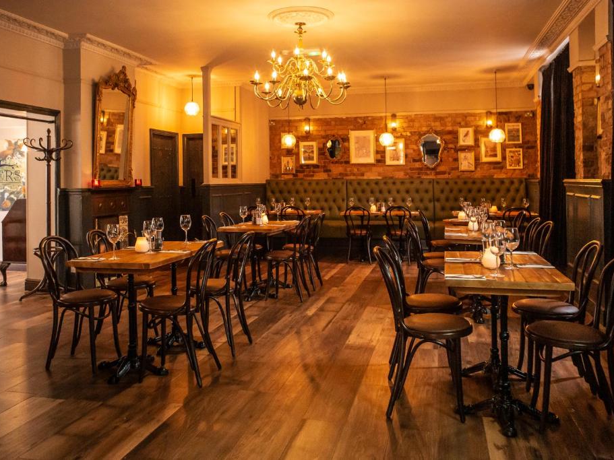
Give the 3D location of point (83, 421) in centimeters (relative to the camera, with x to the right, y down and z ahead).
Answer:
(-122, 105, 313)

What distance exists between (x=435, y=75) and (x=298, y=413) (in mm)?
8078

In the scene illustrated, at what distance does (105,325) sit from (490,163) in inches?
315

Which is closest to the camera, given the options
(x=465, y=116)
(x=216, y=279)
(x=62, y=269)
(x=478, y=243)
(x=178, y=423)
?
(x=178, y=423)

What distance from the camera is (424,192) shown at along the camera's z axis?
1095 centimetres

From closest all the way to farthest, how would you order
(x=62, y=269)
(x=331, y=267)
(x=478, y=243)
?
(x=478, y=243) < (x=62, y=269) < (x=331, y=267)

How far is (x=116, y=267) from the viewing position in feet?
12.1

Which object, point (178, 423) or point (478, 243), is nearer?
point (178, 423)

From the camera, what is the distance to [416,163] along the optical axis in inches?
437

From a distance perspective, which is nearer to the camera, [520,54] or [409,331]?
[409,331]

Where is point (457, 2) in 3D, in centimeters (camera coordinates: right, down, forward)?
(155, -235, 593)

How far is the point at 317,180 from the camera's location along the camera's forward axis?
37.5ft

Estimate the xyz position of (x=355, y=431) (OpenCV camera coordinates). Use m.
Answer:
(0.25, 1.04, 2.98)

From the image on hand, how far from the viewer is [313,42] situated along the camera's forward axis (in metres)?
7.53

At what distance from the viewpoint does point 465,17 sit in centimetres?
651

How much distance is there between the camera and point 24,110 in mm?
6659

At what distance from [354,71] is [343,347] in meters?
6.21

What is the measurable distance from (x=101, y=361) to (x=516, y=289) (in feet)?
9.55

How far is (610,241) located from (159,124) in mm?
7185

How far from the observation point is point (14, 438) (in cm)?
293

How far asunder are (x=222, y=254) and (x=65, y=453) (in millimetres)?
3507

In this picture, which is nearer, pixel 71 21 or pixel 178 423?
pixel 178 423

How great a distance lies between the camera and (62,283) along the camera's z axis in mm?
7304
